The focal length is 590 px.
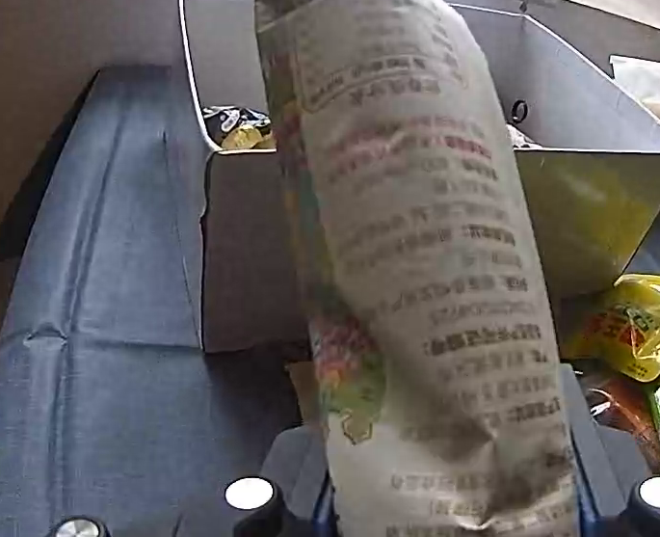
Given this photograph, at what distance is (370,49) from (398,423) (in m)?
0.057

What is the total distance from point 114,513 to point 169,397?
6.6cm

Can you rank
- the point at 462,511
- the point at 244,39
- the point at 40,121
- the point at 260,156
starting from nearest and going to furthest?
the point at 462,511
the point at 260,156
the point at 244,39
the point at 40,121

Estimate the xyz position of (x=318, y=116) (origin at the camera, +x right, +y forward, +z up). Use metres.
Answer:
(-0.002, 0.090, 0.023)

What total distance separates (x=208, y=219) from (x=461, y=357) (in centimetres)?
17.8

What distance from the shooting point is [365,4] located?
0.094 m

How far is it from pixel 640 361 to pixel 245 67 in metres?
0.327

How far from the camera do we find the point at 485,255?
0.081 meters

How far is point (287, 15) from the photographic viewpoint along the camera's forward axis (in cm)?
9.7

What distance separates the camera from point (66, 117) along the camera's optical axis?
1.735 ft

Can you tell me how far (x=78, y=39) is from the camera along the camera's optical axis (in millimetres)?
480

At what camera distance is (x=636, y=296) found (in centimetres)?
35.1

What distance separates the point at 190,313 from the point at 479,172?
10.08 inches

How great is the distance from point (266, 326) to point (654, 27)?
530 millimetres

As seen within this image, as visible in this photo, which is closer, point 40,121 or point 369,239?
point 369,239

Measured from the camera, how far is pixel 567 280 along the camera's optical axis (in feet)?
1.181

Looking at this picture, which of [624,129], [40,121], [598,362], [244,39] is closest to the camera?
[598,362]

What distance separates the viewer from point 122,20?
0.476m

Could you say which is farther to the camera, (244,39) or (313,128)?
(244,39)

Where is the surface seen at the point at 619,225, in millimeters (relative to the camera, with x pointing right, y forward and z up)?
(178, 335, 26)

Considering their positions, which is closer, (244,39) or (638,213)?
(638,213)

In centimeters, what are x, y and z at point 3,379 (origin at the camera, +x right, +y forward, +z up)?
(-16.8, 26.5, -5.7)

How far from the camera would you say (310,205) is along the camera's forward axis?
0.090 meters
